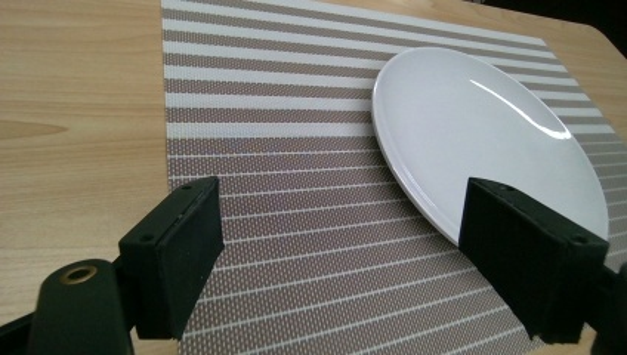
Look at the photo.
In this image, the depth of the plate at pixel [473, 126] is roughly 273 mm.
Of the spot at [470, 85] and the spot at [64, 70], nearest the camera position is the spot at [64, 70].
Ranking the spot at [195, 227] and the spot at [255, 34] by depth, the farther comes out as the spot at [255, 34].
